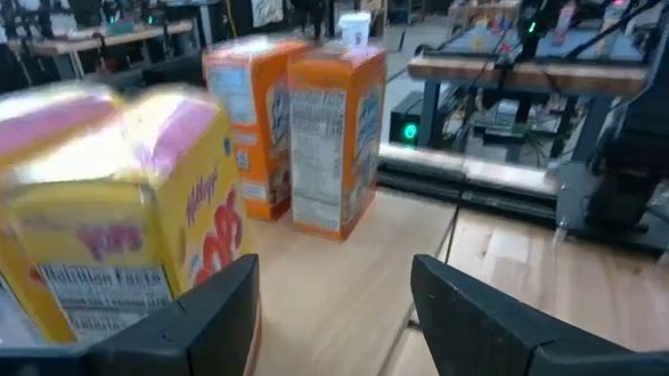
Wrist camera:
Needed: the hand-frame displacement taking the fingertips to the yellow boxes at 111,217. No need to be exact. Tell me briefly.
Looks like 0.06 m left, 0.02 m up and 0.01 m back.
